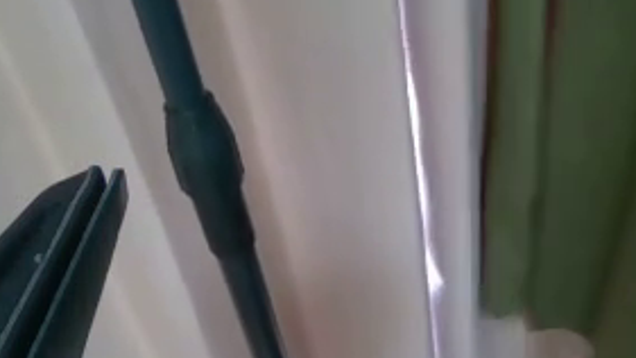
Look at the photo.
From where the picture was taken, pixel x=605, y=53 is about 19 inches away.
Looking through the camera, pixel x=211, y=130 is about 14 inches away.
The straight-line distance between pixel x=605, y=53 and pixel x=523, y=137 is 5 inches.
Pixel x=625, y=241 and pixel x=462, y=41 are 8 inches apart.
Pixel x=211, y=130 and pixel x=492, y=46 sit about 11 inches from each other.
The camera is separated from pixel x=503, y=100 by 23 inches.
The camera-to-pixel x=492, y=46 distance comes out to 22 inches.
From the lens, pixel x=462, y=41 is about 20 inches away.
